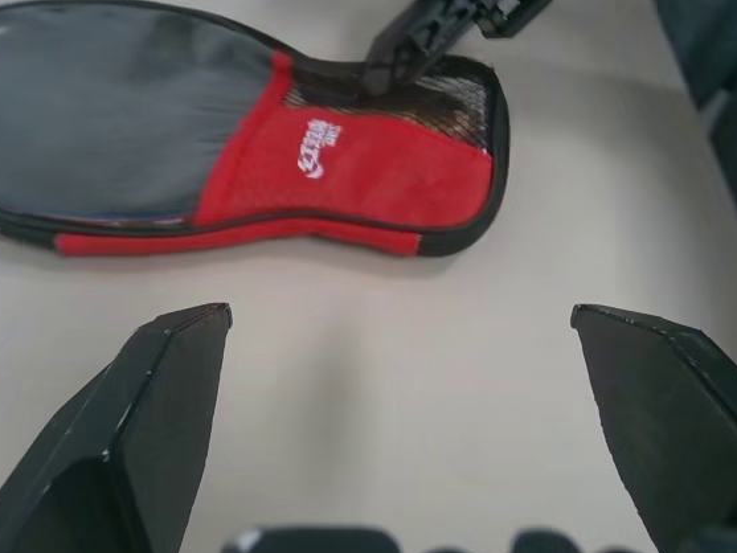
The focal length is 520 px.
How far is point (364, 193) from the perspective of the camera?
21.1 cm

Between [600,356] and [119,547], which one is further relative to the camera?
[600,356]

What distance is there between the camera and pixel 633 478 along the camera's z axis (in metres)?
0.083

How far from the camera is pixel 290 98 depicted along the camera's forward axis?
24.7 cm

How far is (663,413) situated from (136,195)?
198 mm

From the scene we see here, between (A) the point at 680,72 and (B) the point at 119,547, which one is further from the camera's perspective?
(A) the point at 680,72

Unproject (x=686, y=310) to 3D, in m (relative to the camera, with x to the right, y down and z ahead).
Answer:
(0.126, 0.013, 0.207)

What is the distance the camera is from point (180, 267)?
19.8 cm

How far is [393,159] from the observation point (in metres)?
0.220

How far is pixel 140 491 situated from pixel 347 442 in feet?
0.353

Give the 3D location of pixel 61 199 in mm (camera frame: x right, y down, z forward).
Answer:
(-123, -31, 205)

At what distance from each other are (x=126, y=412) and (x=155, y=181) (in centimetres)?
17.1

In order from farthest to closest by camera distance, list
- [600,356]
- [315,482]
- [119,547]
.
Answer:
1. [315,482]
2. [600,356]
3. [119,547]

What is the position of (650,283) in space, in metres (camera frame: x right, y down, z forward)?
(0.115, 0.003, 0.213)

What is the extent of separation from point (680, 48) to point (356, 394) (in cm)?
32.6

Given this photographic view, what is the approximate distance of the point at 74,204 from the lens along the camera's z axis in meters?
0.204

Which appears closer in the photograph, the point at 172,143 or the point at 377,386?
the point at 377,386

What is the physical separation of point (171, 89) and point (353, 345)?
0.516ft

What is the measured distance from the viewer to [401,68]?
241 mm

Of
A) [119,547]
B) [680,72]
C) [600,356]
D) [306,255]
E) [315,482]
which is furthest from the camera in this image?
[680,72]

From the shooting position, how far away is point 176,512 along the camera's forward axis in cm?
7.2

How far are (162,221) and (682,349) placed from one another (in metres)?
0.181

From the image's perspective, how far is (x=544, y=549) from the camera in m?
0.057
